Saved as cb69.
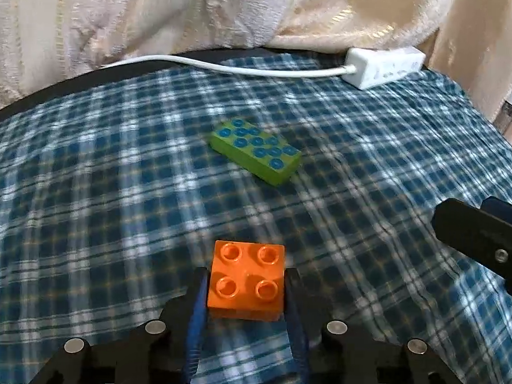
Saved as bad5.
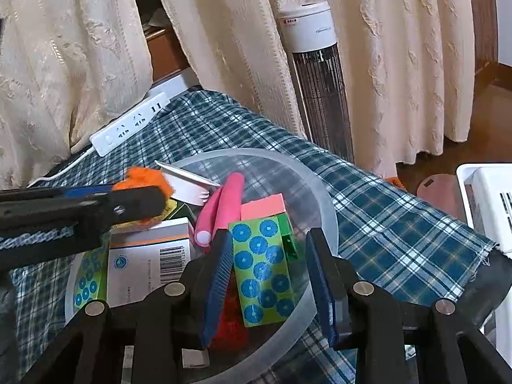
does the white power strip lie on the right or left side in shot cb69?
Right.
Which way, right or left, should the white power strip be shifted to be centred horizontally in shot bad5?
Right.
